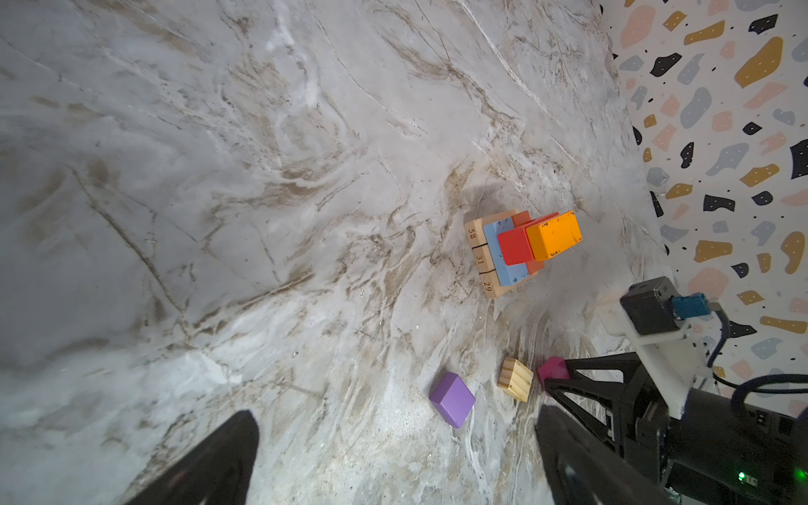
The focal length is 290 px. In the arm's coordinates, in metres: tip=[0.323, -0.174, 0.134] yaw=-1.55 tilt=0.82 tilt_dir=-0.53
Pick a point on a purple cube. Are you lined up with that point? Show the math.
Purple cube: at (453, 398)
Where the gripper would land if it went straight down: (310, 375)
Error right in the picture: about 0.117 m
Error up in the picture: about -0.024 m
Picture right, in the arm's axes = (cos(yaw), sin(yaw)) = (cos(-1.55), sin(-1.55)) = (0.021, -1.000)
Picture up, in the arm's axes = (-sin(yaw), cos(yaw)) = (1.000, 0.021)
Move = error right * picture right + error up * picture up = 0.117 * (0.021, -1.000) + (-0.024) * (1.000, 0.021) = (-0.022, -0.118) m
Goal = tip + move = (0.323, -0.174) + (-0.022, -0.118) = (0.301, -0.292) m
Length of the move = sqrt((-0.022)^2 + (-0.118)^2) = 0.120 m
Lined up (within 0.02 m)? 0.120 >= 0.02, so no
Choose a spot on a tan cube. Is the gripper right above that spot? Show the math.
Tan cube: at (514, 381)
Where the gripper would land if it went straight down: (310, 375)
Error right in the picture: about 0.196 m
Error up in the picture: about -0.019 m
Picture right, in the arm's axes = (cos(yaw), sin(yaw)) = (cos(-1.55), sin(-1.55)) = (0.021, -1.000)
Picture up, in the arm's axes = (-sin(yaw), cos(yaw)) = (1.000, 0.021)
Move = error right * picture right + error up * picture up = 0.196 * (0.021, -1.000) + (-0.019) * (1.000, 0.021) = (-0.015, -0.196) m
Goal = tip + move = (0.323, -0.174) + (-0.015, -0.196) = (0.308, -0.370) m
Length of the move = sqrt((-0.015)^2 + (-0.196)^2) = 0.197 m
Lined up (within 0.02 m)? 0.197 >= 0.02, so no
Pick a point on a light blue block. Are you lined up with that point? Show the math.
Light blue block: at (511, 274)
Where the gripper would land if it went straight down: (310, 375)
Error right in the picture: about 0.183 m
Error up in the picture: about 0.077 m
Picture right, in the arm's axes = (cos(yaw), sin(yaw)) = (cos(-1.55), sin(-1.55)) = (0.021, -1.000)
Picture up, in the arm's axes = (-sin(yaw), cos(yaw)) = (1.000, 0.021)
Move = error right * picture right + error up * picture up = 0.183 * (0.021, -1.000) + 0.077 * (1.000, 0.021) = (0.081, -0.181) m
Goal = tip + move = (0.323, -0.174) + (0.081, -0.181) = (0.404, -0.355) m
Length of the move = sqrt(0.081^2 + (-0.181)^2) = 0.198 m
Lined up (within 0.02 m)? 0.198 >= 0.02, so no
